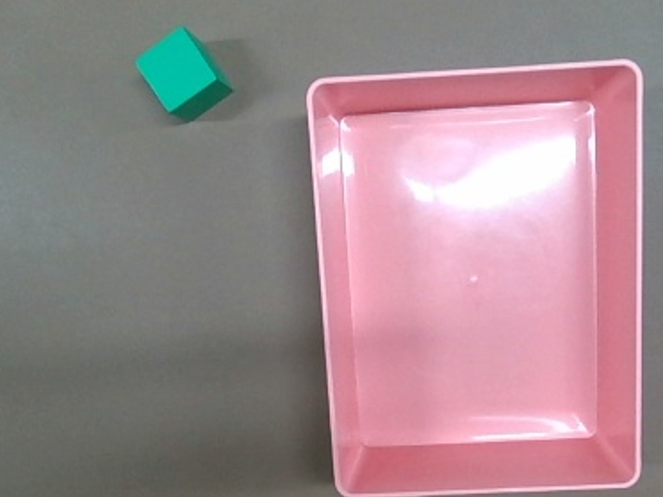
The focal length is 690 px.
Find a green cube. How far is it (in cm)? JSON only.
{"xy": [180, 70], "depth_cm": 54.5}
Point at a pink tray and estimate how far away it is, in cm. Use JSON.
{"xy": [478, 195], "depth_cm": 60.1}
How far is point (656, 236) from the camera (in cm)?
60.3
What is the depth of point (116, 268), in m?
0.626
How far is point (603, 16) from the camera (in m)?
0.571
